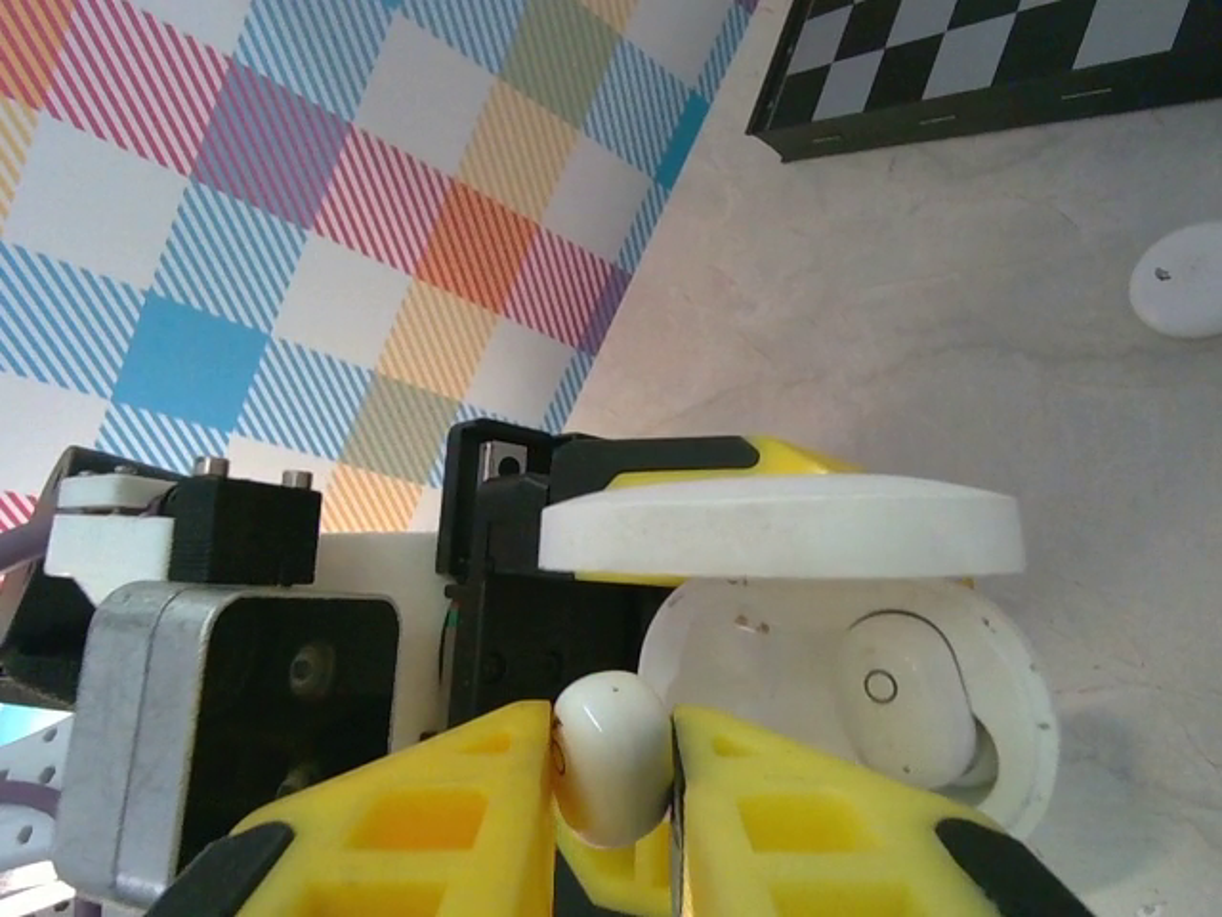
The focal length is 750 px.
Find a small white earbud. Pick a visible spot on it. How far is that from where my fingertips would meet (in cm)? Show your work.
Where the fingertips would meet: at (614, 744), depth ≈ 9.3 cm
Small white earbud: at (613, 774), depth ≈ 8.1 cm
Forward = object depth − fingertip depth = 8.1 − 9.3 = -1.2 cm
Right of the fingertips ≈ 0.0 cm
Down from the fingertips ≈ -0.1 cm
Distance = √(forward² + right² + down²) = √((-1.2)² + 0.0² + (-0.1)²) = 1.2 cm
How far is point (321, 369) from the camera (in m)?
0.620
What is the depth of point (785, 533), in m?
0.073
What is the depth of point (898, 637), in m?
0.093
